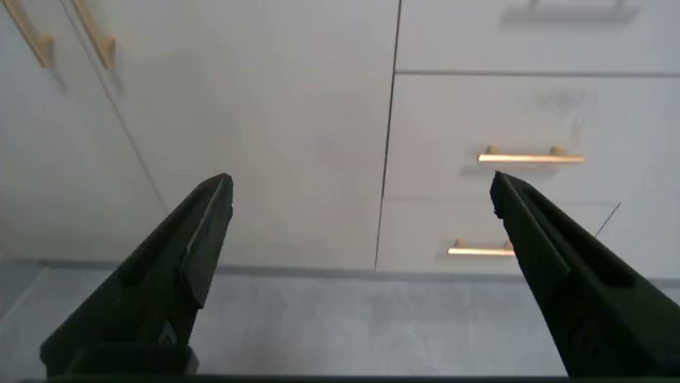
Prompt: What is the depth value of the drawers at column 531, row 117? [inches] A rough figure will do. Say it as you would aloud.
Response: Twenty-two inches

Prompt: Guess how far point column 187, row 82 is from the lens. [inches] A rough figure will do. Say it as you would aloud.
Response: Twenty inches

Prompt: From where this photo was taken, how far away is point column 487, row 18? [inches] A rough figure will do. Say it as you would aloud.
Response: Seventeen inches

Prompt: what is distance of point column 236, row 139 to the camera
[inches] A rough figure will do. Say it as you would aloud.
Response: Twenty-three inches

